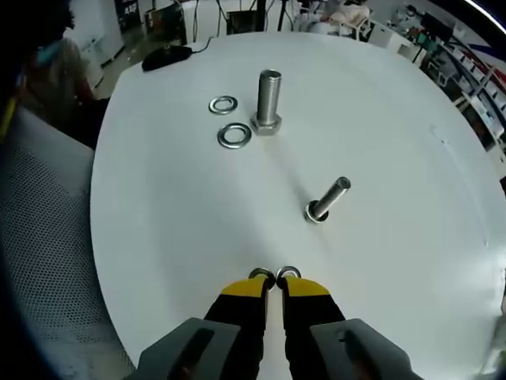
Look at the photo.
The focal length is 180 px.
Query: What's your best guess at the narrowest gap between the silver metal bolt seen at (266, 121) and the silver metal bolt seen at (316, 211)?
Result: 8.1 centimeters
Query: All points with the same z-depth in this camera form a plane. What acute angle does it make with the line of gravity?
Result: 65 degrees
